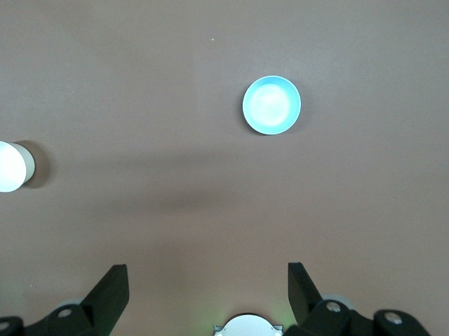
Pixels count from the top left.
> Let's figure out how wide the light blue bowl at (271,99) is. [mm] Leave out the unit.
123
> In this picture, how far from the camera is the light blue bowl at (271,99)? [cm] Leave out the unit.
59.9
